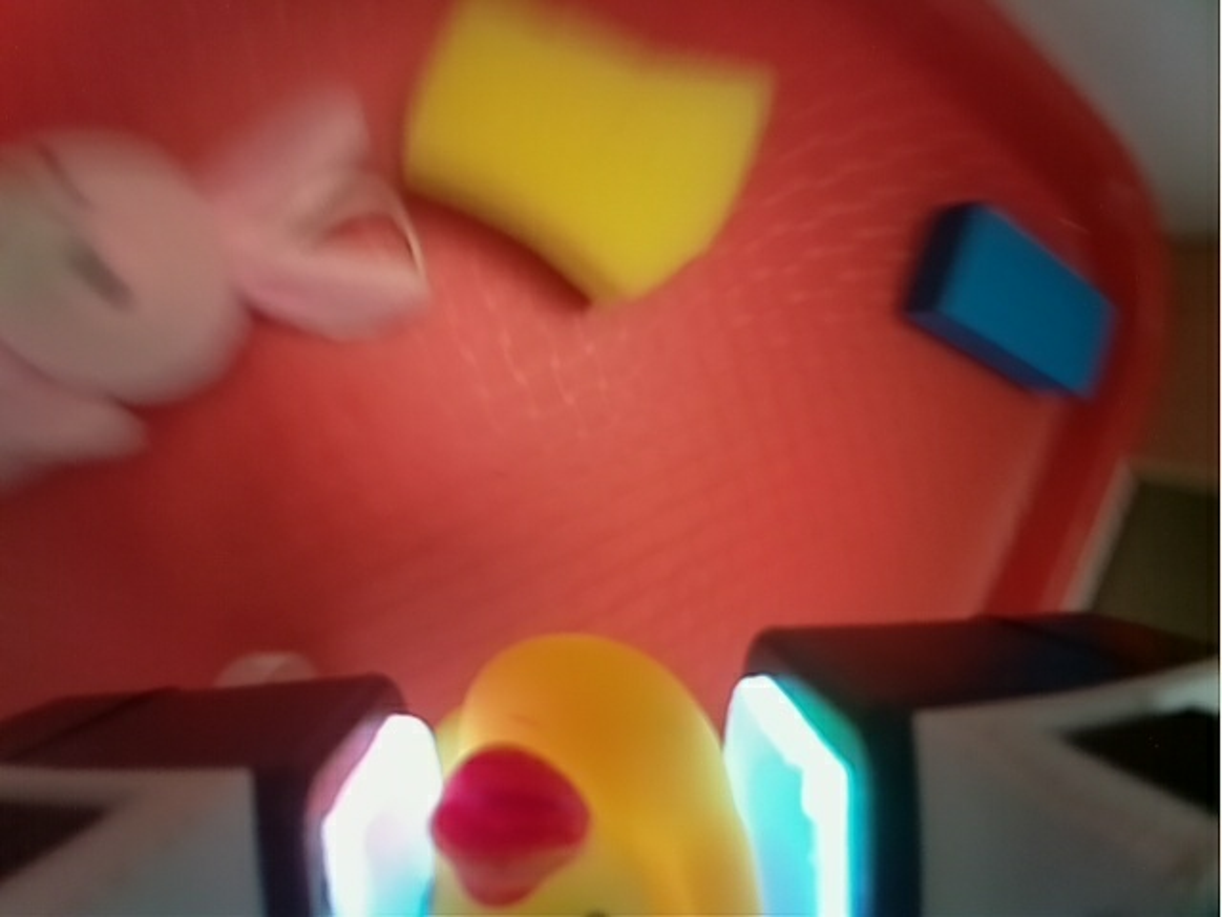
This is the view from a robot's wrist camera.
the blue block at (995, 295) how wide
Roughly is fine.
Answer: Approximately 3 cm.
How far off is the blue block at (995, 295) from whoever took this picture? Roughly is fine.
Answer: Approximately 15 cm.
